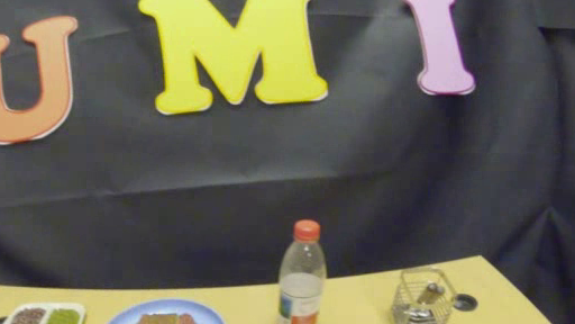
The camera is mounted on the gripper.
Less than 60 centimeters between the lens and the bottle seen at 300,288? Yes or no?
Yes

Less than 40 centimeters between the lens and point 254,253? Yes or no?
No

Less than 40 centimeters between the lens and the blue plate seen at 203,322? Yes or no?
No

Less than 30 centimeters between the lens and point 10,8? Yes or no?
No

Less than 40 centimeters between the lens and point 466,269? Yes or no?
No

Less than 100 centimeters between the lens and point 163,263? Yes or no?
Yes

